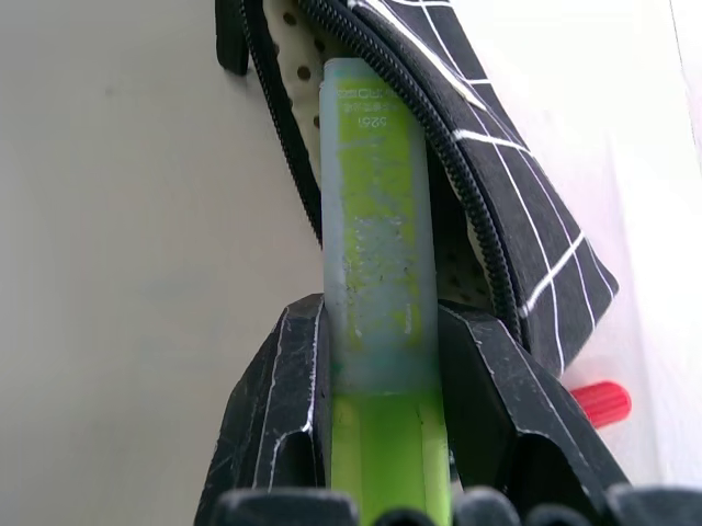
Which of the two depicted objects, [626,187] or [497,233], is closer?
[497,233]

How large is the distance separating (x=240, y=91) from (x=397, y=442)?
14.1cm

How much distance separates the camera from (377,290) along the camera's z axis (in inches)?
3.53

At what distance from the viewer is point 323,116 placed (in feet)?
0.327

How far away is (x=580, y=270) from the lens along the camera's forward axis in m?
0.140

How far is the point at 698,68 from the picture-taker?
0.242 m

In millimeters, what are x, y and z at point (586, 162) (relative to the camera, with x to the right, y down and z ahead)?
(120, -50, 213)

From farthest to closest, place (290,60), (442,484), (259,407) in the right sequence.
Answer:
(290,60) > (442,484) > (259,407)

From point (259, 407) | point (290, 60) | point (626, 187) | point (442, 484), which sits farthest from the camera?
point (626, 187)

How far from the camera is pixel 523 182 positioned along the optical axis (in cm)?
11.0

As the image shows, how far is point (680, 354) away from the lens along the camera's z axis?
8.47 inches

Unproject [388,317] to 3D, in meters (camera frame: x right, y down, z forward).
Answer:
(0.009, 0.011, 0.089)

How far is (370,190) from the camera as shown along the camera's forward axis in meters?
0.094

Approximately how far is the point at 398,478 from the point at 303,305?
39mm

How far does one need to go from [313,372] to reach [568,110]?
20.9 cm

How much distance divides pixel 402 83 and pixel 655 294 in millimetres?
196

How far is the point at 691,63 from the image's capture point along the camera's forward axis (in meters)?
0.241

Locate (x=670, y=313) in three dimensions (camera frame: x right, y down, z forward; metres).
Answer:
(0.165, 0.026, 0.216)

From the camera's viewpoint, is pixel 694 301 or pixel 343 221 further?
pixel 694 301

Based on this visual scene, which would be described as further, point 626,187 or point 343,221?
point 626,187

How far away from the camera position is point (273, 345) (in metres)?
0.074

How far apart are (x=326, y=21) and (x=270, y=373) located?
0.076 m
